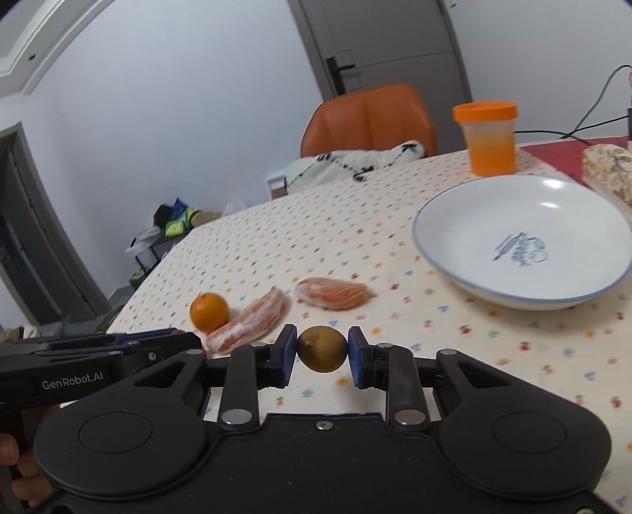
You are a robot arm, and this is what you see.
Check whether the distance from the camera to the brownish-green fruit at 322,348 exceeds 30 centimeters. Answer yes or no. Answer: No.
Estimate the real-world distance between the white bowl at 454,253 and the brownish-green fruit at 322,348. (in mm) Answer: 174
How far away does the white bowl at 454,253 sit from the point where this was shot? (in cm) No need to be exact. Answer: 25
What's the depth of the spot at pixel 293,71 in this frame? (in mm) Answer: 1428
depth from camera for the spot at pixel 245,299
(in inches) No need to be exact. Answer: 12
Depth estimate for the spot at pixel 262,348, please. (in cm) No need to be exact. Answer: 10
